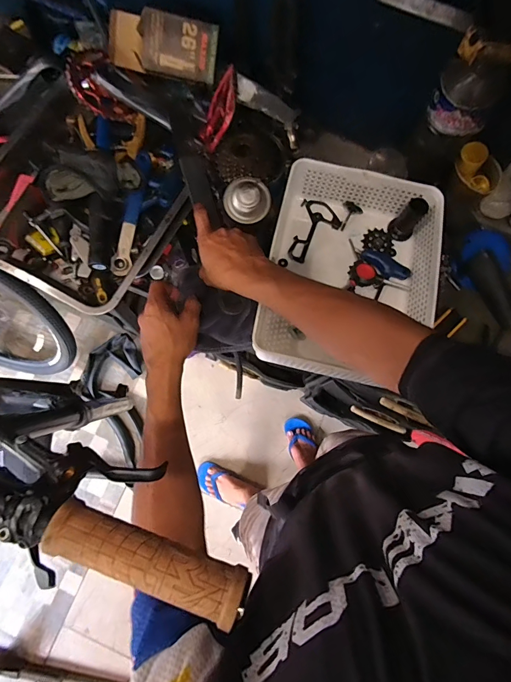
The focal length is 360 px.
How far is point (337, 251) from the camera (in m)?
0.545
